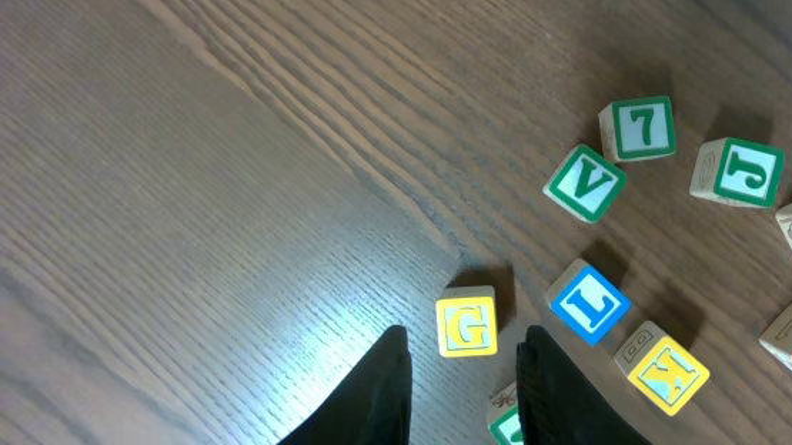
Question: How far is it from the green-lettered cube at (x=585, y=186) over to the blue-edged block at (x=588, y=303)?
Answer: ~59 millimetres

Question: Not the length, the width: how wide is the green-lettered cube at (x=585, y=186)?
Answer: ~32 millimetres

